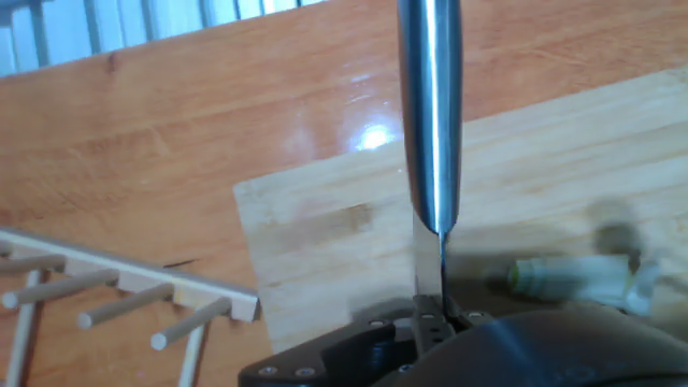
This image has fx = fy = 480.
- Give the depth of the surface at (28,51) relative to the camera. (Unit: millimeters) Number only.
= 402
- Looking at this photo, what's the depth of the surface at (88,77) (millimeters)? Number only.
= 370
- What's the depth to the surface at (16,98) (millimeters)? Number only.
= 373
